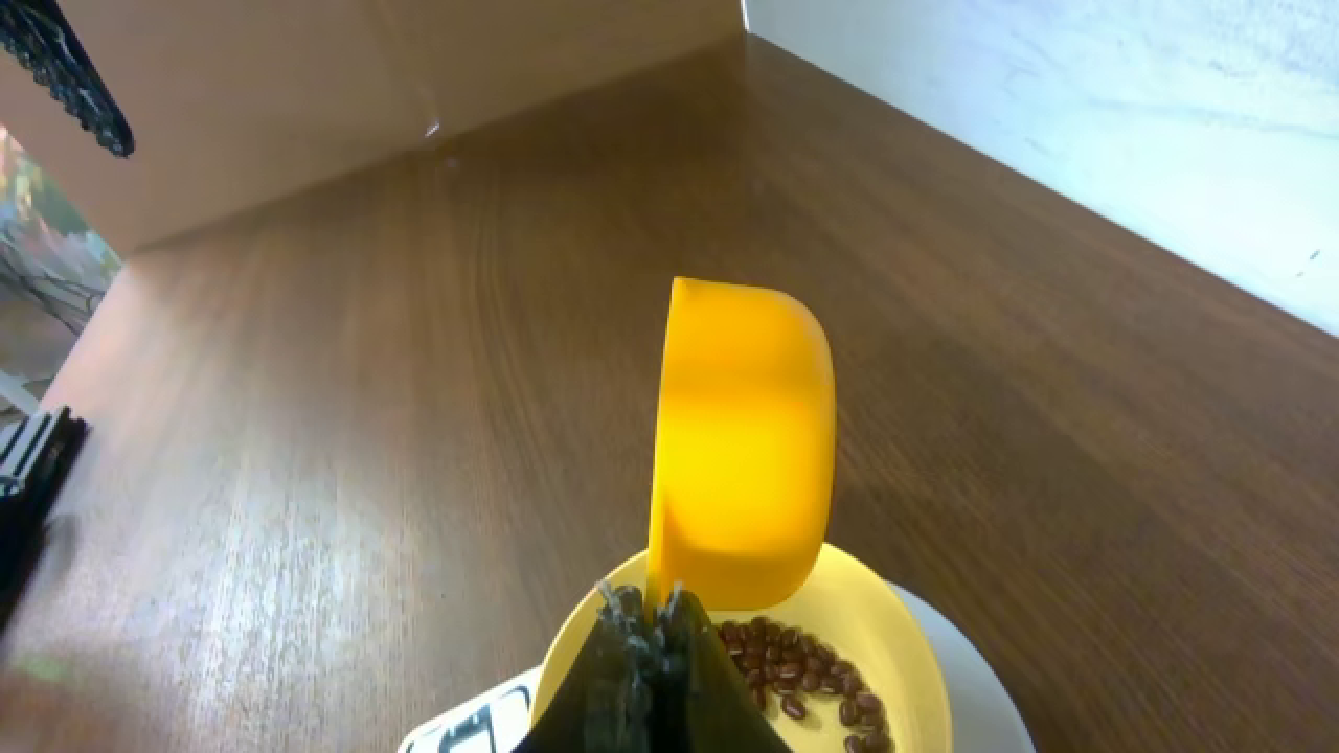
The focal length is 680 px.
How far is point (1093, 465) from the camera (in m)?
0.317
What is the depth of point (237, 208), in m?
0.799
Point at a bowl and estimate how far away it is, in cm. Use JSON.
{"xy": [844, 605], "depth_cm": 22.3}
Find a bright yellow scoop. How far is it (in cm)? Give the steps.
Position in the image: (745, 421)
Edge pixels: (733, 609), (756, 290)
Apparent span = √((756 − 733)² + (609 − 290)²) = 320 px
True span ≈ 5.4 cm
Depth = focal length × true span ÷ apparent span = 680 × 5.4 ÷ 320 = 11.5 cm
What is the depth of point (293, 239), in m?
0.712
